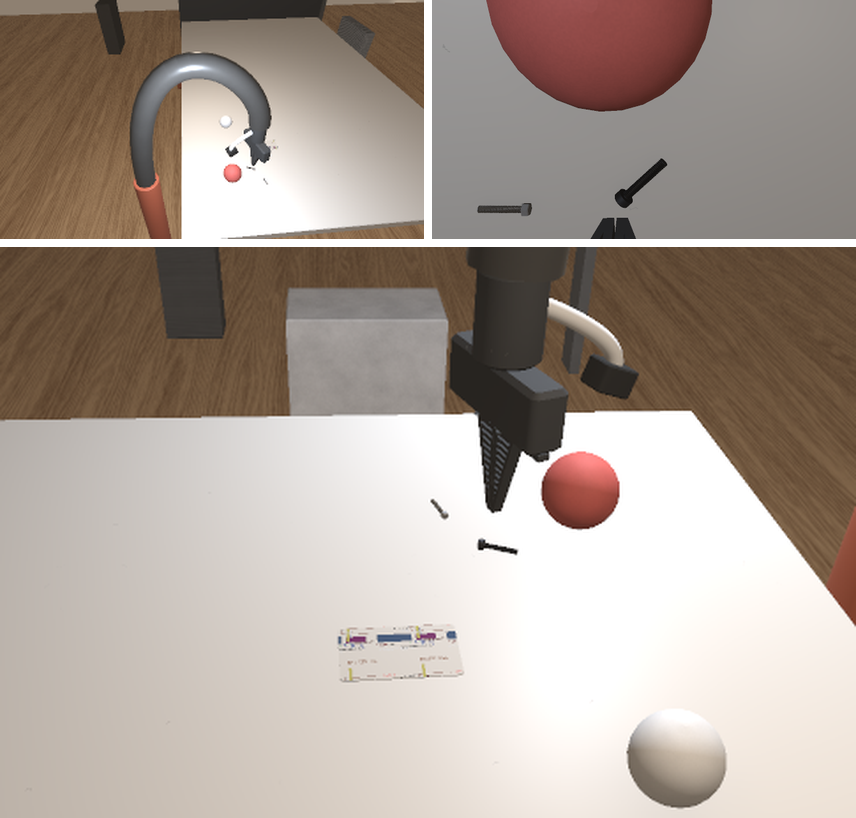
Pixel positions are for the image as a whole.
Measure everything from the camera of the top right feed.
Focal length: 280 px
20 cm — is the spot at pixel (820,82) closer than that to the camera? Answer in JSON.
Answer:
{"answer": true}
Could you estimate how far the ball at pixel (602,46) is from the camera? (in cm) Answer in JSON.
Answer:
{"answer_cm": 6.1}
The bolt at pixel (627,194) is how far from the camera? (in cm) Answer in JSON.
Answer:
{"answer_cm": 14.6}
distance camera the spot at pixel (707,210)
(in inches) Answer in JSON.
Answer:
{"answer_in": 6.3}
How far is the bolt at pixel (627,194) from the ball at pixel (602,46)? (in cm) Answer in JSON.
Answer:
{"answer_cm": 10.2}
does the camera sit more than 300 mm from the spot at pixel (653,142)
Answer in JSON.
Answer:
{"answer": false}
